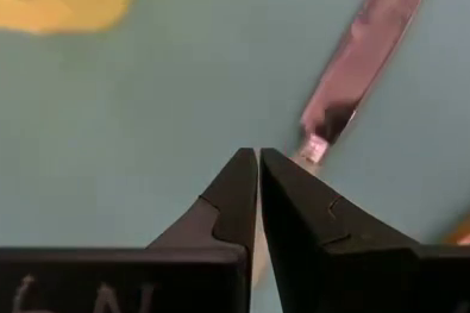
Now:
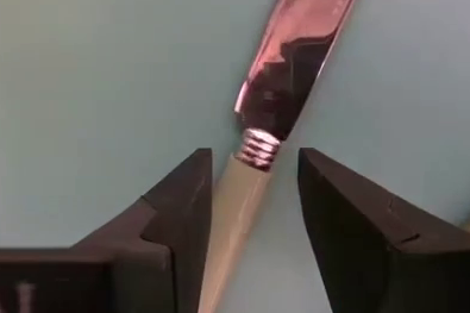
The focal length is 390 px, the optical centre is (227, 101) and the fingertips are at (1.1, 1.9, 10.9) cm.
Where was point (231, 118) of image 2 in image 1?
[296, 125]
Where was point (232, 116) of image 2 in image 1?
[297, 124]
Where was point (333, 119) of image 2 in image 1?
[371, 134]
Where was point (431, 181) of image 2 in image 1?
[433, 189]
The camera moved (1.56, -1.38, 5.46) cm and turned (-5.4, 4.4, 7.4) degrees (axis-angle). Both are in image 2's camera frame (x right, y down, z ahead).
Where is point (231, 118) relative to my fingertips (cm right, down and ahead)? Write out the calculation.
Match in image 1: (296, 125)
Lens distortion: small
Without the rotation = (296, 125) rotated by (5.4, -4.4, -7.4) degrees = (266, 81)
Parallax in y = 81 − 118 = -37 px
Pixels from centre = 81 − 101 = -20 px
Depth = (focal length × move down − pixels from centre × move ahead) / parallax = (390 × (-1.38) − (-20) × 5.46) / (-37) = (-538.2 − (-109.2)) / (-37) = -429 / (-37) = 11.6 cm
Right of the camera = (x − centre x) × depth / focal length = (231 − 227) × 11.6 / 390 = 0.1 cm
Down from the camera = (y − centre y) × depth / focal length = (118 − 101) × 11.6 / 390 = 0.5 cm
From the fingertips = (right, down, depth) − fingertips = (0.1, 0.5, 11.6) − (1.1, 1.9, 10.9) = (-1.0, -1.4, 0.7) cm
Would the fingertips close on that exact spot? maybe
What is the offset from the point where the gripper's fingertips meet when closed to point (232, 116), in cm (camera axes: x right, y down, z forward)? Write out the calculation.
Match in image 1: (297, 124)
Lens distortion: small
Without the rotation = (297, 124) rotated by (5.4, -4.4, -7.4) degrees = (266, 80)
Parallax in y = 80 − 116 = -36 px
Pixels from centre = 80 − 101 = -21 px
Depth = (focal length × move down − pixels from centre × move ahead) / parallax = (390 × (-1.38) − (-21) × 5.46) / (-36) = (-538.2 − (-114.66)) / (-36) = -423.54 / (-36) = 11.8 cm
Right of the camera = (x − centre x) × depth / focal length = (232 − 227) × 11.8 / 390 = 0.2 cm
Down from the camera = (y − centre y) × depth / focal length = (116 − 101) × 11.8 / 390 = 0.5 cm
From the fingertips = (right, down, depth) − fingertips = (0.2, 0.5, 11.8) − (1.1, 1.9, 10.9) = (-0.9, -1.4, 0.9) cm
Would the fingertips close on that exact spot? maybe
